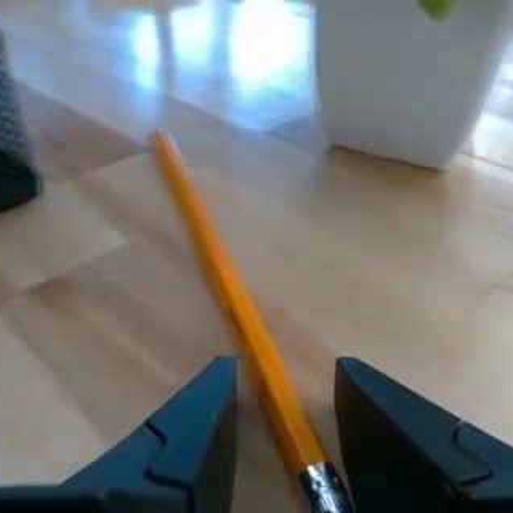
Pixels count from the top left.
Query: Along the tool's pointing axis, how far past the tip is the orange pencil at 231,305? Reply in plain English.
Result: The axial distance from the jaws to the orange pencil at 231,305 is 3cm.
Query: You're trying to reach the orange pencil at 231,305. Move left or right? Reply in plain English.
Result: Relative to the end effector, the orange pencil at 231,305 falls on the left.
